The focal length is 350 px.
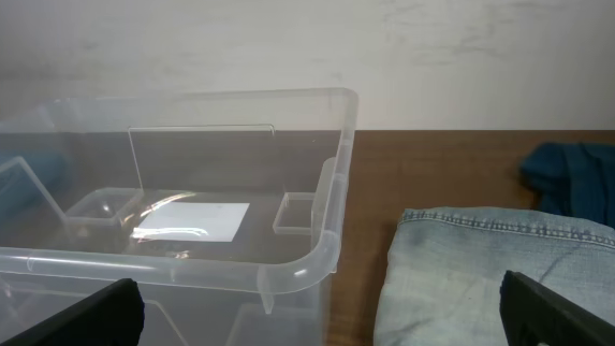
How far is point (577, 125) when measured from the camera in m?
0.56

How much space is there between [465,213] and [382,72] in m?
0.33

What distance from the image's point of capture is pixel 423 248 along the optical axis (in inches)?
11.62

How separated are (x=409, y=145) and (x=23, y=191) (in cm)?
51.6

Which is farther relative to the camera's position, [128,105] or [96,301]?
[128,105]

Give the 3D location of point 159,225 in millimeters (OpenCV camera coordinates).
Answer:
(-176, 62, 413)

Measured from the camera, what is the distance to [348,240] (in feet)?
1.22

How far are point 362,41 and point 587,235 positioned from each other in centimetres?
41.0

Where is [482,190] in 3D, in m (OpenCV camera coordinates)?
(0.217, 0.022, 0.430)

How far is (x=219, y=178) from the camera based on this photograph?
0.46m

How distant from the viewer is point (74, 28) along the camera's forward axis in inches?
24.74

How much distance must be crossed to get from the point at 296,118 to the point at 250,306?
250 millimetres

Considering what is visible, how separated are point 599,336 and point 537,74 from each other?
1.916 ft

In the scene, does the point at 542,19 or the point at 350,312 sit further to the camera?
the point at 542,19

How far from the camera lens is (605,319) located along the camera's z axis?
0.747 feet

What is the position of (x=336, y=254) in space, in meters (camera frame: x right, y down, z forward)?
(0.014, 0.039, 0.167)

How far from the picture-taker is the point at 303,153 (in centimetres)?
42.0

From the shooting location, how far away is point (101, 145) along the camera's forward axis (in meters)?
0.47

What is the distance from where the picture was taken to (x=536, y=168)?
42.0cm

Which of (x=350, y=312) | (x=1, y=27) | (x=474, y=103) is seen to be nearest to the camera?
(x=350, y=312)

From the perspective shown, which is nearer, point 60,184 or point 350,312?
point 350,312

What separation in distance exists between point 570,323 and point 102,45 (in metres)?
0.76

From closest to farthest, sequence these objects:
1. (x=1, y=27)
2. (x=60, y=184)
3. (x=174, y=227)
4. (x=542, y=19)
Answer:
(x=174, y=227)
(x=60, y=184)
(x=542, y=19)
(x=1, y=27)
